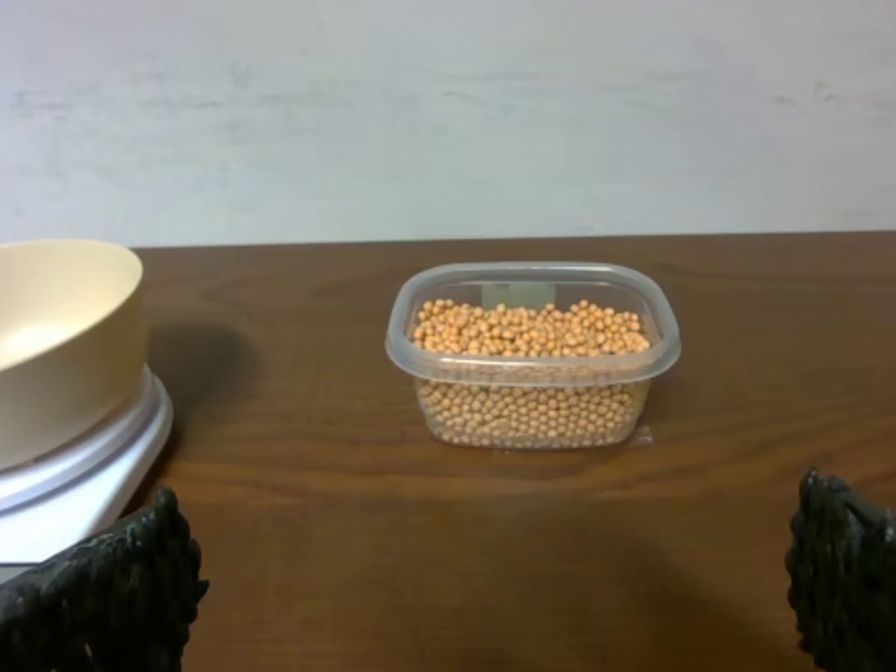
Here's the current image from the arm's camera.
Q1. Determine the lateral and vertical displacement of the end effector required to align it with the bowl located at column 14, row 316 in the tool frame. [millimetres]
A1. Left: 292mm and down: 75mm

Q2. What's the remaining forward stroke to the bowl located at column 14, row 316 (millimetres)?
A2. 271mm

